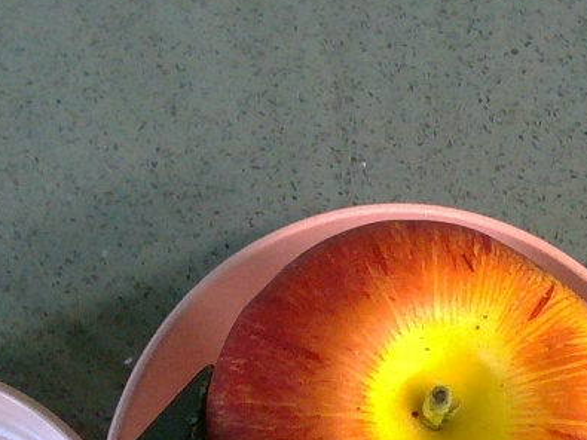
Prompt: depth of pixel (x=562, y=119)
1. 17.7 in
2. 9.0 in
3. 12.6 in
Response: 2.

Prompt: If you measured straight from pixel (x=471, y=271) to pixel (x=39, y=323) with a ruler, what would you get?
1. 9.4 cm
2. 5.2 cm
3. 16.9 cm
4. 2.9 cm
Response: 3.

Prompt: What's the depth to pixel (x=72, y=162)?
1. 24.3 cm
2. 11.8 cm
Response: 1.

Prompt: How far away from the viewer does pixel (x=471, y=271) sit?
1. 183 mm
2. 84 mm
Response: 2.

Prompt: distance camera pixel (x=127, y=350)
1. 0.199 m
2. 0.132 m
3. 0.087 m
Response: 1.

